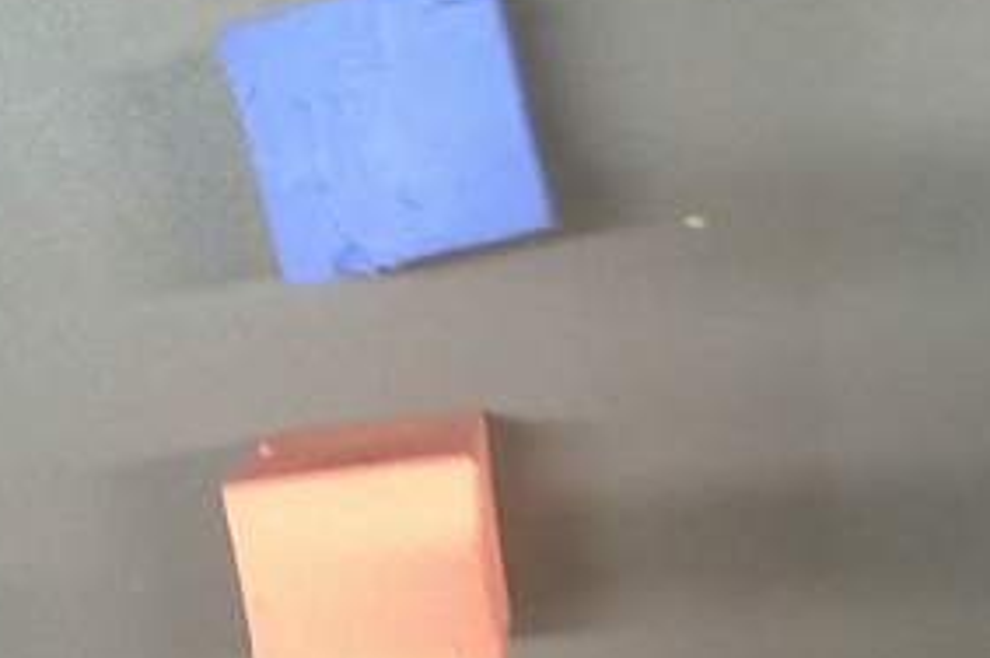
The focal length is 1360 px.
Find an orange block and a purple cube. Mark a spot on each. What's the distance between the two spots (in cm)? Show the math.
Orange block: at (362, 523), depth ≈ 31.4 cm
Purple cube: at (379, 99), depth ≈ 29.8 cm
Offset across the image ≈ 9.4 cm
Depth offset = 31.4 - 29.8 = 1.6 cm
Total distance = √(offset across the image² + depth offset²) = √(9.4² + 1.6²) = 9.5 cm
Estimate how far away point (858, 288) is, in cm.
36.5
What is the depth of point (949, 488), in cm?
37.7
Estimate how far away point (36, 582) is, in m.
0.382
